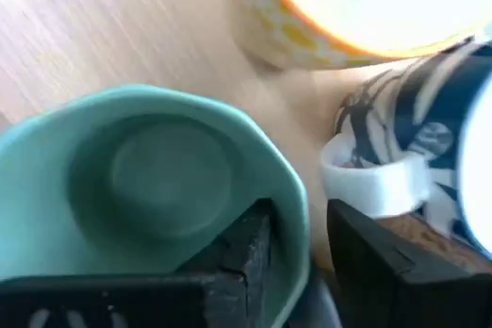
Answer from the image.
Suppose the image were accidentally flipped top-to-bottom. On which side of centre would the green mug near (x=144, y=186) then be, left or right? Left.
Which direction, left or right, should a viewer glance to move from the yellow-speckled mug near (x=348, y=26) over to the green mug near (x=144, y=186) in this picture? Left.
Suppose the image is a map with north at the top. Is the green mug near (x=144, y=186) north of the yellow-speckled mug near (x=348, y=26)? No.
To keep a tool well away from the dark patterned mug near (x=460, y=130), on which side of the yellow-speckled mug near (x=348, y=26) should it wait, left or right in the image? Left.
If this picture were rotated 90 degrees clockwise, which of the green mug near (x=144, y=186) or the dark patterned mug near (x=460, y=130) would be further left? The green mug.
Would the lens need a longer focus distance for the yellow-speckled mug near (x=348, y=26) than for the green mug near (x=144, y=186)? No.
